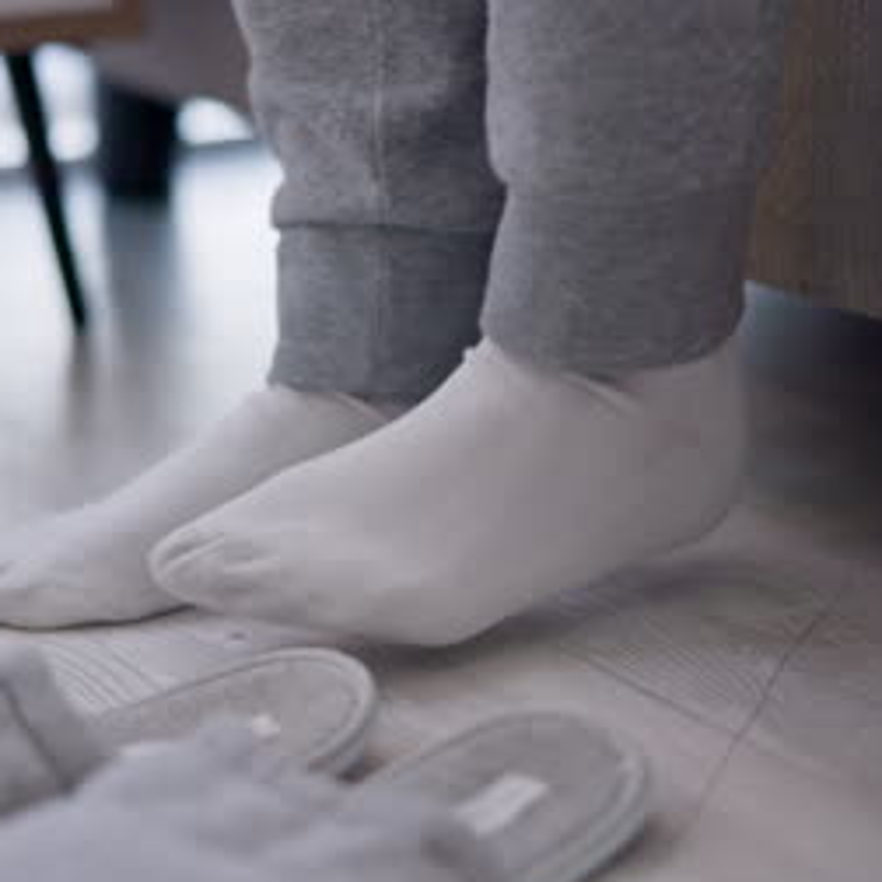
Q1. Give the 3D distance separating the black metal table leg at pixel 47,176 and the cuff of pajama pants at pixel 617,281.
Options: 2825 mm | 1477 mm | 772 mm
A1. 772 mm

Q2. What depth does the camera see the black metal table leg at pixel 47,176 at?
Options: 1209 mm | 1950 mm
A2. 1950 mm

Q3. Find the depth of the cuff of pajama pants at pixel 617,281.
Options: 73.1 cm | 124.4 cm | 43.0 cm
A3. 124.4 cm

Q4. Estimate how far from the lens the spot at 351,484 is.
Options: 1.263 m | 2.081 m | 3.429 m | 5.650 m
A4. 1.263 m

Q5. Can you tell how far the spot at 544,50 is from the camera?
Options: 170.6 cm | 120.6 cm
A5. 120.6 cm

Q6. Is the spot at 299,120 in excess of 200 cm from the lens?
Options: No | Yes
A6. No

